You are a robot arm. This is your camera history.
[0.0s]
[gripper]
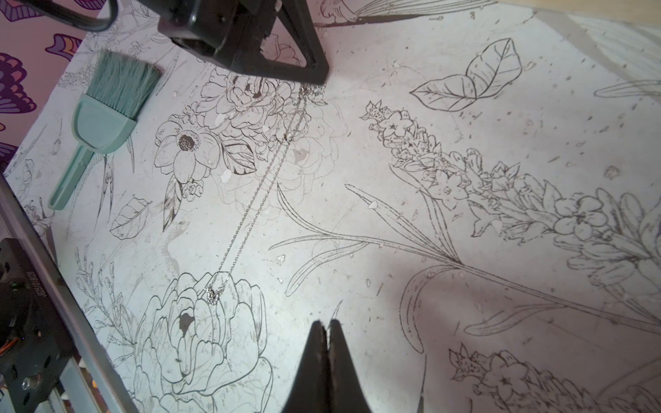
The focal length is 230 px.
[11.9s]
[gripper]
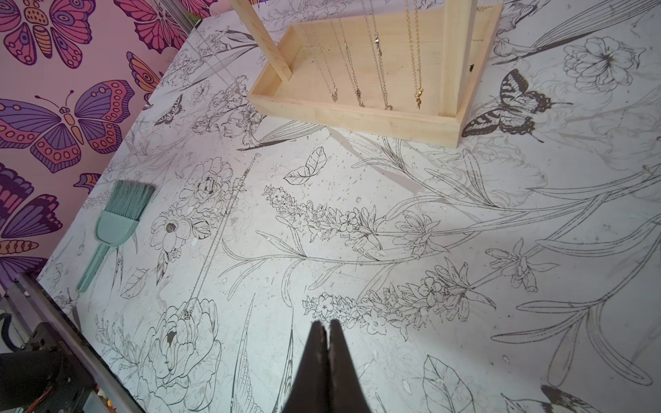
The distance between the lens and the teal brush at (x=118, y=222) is 42cm.
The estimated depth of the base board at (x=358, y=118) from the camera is 28cm.
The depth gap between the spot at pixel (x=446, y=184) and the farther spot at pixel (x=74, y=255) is 22cm.
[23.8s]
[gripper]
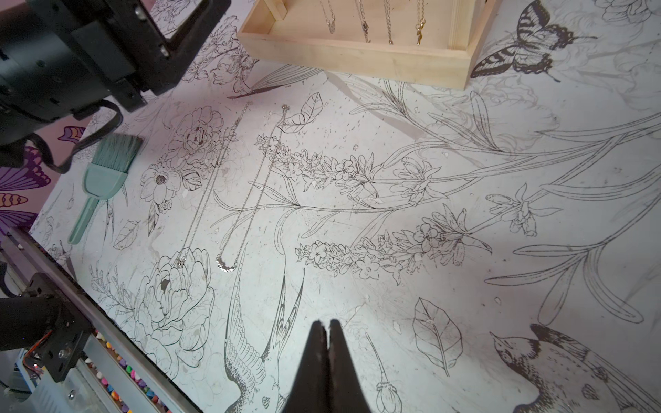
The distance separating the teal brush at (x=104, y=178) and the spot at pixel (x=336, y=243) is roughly 44cm.
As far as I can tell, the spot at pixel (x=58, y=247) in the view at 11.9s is 49cm from the camera.
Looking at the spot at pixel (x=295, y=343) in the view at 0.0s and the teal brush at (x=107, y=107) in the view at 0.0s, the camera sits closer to the spot at pixel (x=295, y=343) in the view at 0.0s.
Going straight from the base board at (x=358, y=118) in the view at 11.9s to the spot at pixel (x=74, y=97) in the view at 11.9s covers 68cm.
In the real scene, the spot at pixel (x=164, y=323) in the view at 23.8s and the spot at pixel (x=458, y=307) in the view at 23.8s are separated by 32cm, point to point.
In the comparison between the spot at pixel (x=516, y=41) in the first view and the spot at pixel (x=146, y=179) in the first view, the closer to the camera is the spot at pixel (x=516, y=41) in the first view.
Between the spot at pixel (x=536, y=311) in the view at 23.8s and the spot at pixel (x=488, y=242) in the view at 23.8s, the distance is 5cm.
